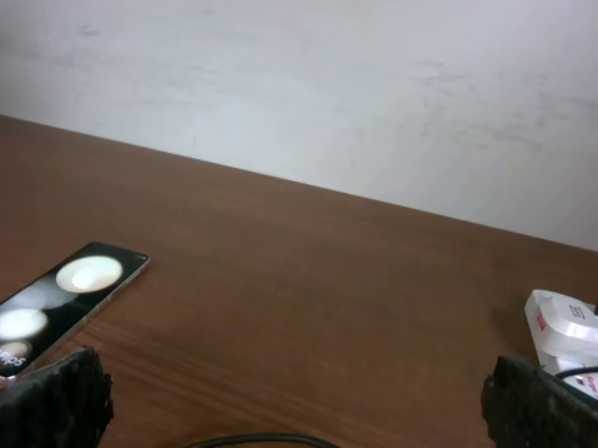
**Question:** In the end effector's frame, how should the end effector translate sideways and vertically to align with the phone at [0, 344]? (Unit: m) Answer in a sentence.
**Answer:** The gripper should go 0.222 meters left and 0.133 meters down.

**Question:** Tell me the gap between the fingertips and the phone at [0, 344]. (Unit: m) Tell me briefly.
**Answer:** About 0.304 meters straight-line.

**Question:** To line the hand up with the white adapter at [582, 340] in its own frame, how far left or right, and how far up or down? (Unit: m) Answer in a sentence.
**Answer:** Shift 0.220 meters right and 0.143 meters down.

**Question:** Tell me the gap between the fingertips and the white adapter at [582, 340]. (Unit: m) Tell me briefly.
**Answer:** About 0.316 meters straight-line.

